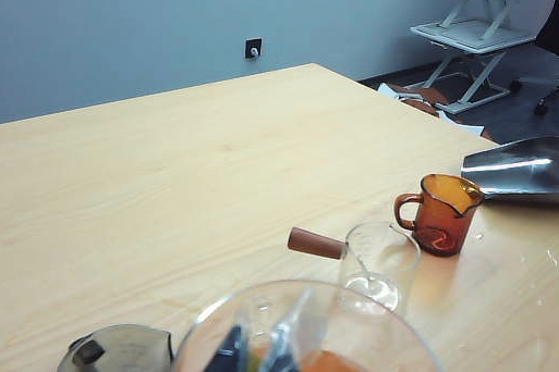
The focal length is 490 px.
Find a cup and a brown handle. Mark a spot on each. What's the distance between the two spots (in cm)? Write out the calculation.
Cup: pixel (449, 200), depth ≈ 46.0 cm
Brown handle: pixel (304, 240), depth ≈ 40.4 cm
Gap in the image plane ≈ 13.8 cm
Depth gap = 46.0 - 40.4 = 5.6 cm
Distance = √(gap in the image plane² + depth gap²) = √(13.8² + 5.6²) = 14.9 cm
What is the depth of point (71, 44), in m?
1.684
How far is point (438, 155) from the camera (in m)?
0.665
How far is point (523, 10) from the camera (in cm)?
334.7
